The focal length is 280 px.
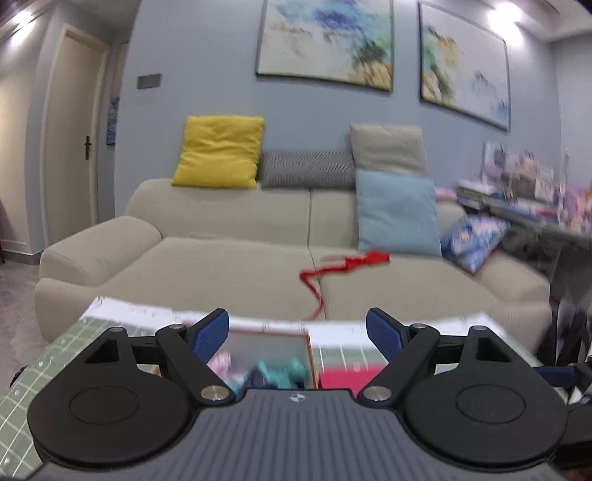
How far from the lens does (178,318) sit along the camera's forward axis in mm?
600

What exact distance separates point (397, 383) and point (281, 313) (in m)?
0.659

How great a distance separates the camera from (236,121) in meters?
1.318

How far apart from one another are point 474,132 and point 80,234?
86.40 inches

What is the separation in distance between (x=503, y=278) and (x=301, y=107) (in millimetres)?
1304

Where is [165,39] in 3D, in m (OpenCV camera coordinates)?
(-0.811, -1.282, 1.203)

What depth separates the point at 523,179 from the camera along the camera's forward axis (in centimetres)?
127.7

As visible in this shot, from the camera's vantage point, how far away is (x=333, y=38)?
1.227 m

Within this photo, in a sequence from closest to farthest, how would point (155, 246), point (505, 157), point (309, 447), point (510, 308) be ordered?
1. point (309, 447)
2. point (510, 308)
3. point (155, 246)
4. point (505, 157)

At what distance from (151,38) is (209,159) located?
1.009 metres

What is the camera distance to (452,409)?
0.153ft

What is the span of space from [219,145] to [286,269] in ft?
2.523

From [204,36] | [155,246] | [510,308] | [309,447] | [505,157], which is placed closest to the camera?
[309,447]

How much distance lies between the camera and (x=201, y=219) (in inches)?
50.07

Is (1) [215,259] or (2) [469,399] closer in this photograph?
(2) [469,399]

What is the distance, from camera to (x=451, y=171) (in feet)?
4.833

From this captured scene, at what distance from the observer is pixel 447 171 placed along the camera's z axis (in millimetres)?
1474

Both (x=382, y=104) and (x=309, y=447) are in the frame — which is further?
(x=382, y=104)

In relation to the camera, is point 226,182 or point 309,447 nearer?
point 309,447

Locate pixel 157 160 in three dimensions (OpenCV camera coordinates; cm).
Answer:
(-81.3, -50.1, 141.0)

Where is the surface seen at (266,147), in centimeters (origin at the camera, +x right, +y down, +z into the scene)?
(-16.4, -53.2, 142.2)

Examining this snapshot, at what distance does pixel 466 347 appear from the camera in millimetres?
73

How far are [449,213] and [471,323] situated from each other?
2.833ft
